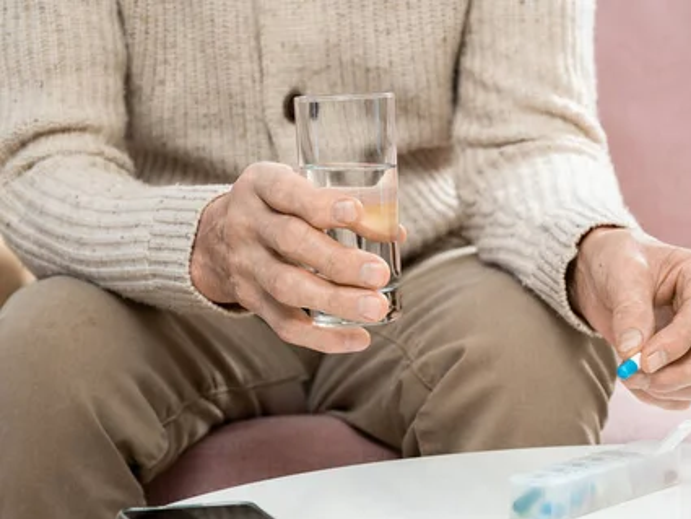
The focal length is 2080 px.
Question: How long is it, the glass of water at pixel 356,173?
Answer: It's 0.14 m long.

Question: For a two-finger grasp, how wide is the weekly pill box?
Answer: Best guess: 0.03 m.

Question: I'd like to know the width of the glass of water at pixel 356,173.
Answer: About 0.05 m across.

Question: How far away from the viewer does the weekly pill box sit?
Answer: Close to 1.20 m.

